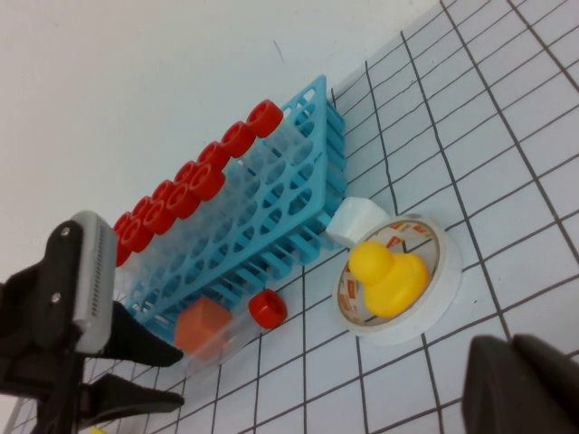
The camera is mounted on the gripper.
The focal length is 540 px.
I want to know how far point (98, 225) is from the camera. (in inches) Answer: The camera is 12.9 in from point (98, 225).
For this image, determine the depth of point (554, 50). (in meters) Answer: The camera is 0.392 m from point (554, 50).
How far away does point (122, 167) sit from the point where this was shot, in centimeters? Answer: Its depth is about 67.9 cm.
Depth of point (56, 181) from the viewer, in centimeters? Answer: Estimated at 69.3 cm.
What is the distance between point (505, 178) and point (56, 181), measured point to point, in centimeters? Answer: Straight line: 54.6 cm.
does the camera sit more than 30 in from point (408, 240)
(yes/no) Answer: no
